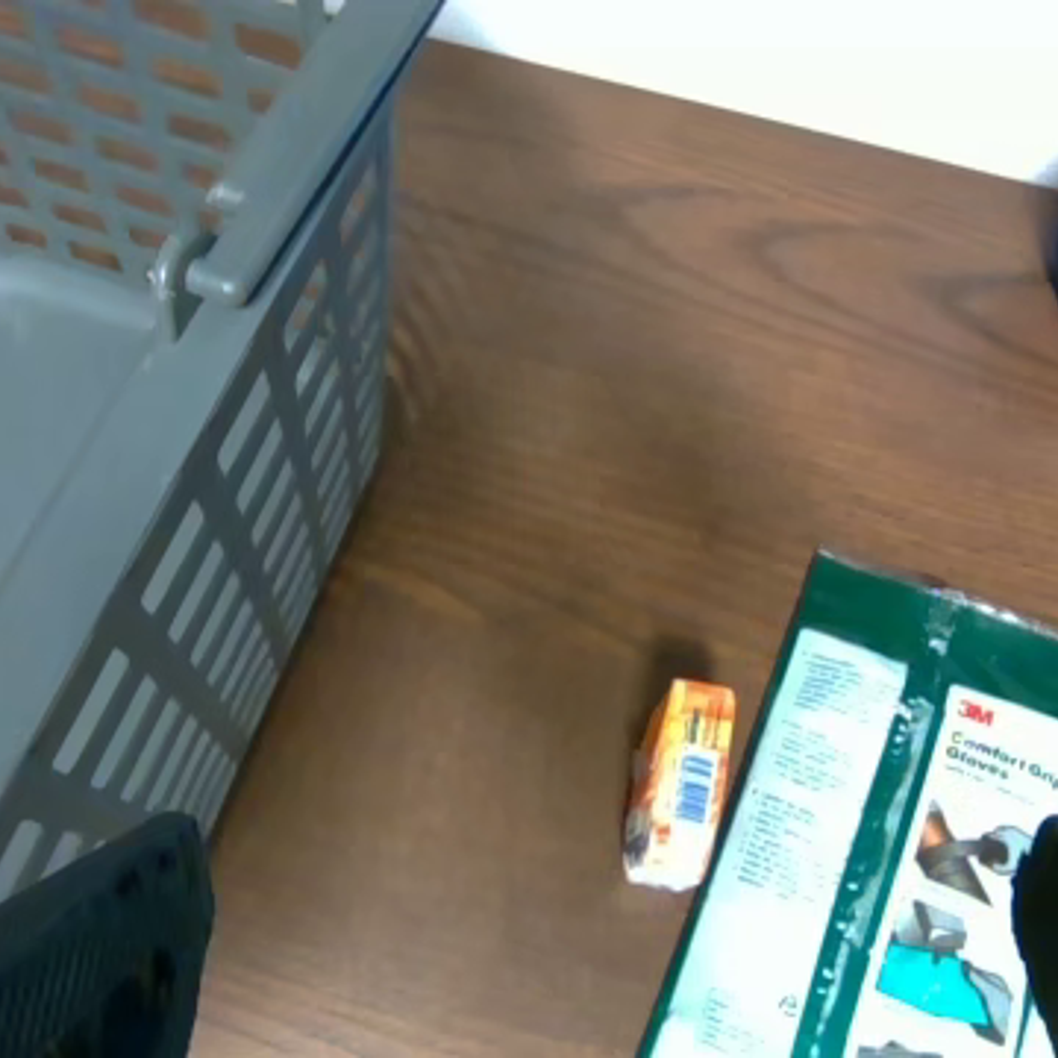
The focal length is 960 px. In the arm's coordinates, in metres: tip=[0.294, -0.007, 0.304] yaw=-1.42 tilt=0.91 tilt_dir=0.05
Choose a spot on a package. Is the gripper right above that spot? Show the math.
Package: at (680, 768)
Spot straight below the gripper: (489, 950)
Offset right in the picture ≈ 0.066 m
Offset up in the picture ≈ 0.064 m
Picture right, in the arm's axes = (cos(yaw), sin(yaw)) = (cos(-1.42), sin(-1.42)) = (0.150, -0.989)
Picture up, in the arm's axes = (-sin(yaw), cos(yaw)) = (0.989, 0.150)
Move = offset right * picture right + offset up * picture up = 0.066 * (0.150, -0.989) + 0.064 * (0.989, 0.150) = (0.073, -0.056) m
New position = tip + move = (0.294, -0.007) + (0.073, -0.056) = (0.367, -0.063) m
Length of the move = sqrt(0.073^2 + (-0.056)^2) = 0.092 m
Lined up (within 0.02 m)? 0.092 >= 0.02, so no
